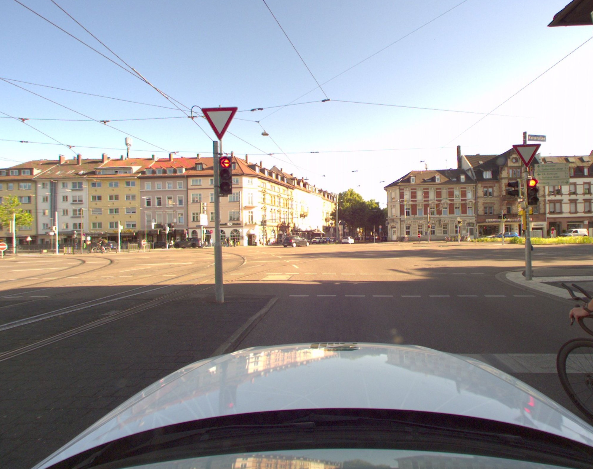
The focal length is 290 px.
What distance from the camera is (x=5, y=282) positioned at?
37.8ft

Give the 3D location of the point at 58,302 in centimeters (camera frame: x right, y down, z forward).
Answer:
(-529, 152, 719)

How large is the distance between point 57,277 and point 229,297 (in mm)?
9409

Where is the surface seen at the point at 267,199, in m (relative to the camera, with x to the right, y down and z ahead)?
(-6.07, -7.68, 64.74)

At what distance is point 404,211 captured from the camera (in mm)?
55257

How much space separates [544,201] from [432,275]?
61.4 metres

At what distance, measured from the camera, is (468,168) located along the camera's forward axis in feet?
186

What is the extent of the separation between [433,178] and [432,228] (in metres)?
10.0

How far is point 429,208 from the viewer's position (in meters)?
54.5

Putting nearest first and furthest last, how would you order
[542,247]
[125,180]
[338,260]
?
[338,260]
[542,247]
[125,180]

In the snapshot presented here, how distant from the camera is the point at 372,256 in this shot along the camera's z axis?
18.3 m

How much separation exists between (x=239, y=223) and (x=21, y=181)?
45.3 meters

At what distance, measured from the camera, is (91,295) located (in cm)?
803

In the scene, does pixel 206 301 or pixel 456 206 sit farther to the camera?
pixel 456 206

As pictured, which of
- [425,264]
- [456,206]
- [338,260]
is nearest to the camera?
[425,264]

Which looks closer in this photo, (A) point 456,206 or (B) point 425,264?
(B) point 425,264

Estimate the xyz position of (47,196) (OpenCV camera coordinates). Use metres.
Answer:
(-50.18, -7.73, 65.25)

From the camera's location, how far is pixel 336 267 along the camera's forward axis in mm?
12579

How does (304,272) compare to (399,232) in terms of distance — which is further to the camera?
(399,232)

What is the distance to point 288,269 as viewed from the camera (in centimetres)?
1209

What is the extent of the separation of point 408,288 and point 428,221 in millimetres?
47337

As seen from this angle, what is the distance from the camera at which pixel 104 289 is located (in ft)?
29.1

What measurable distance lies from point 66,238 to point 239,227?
119 ft
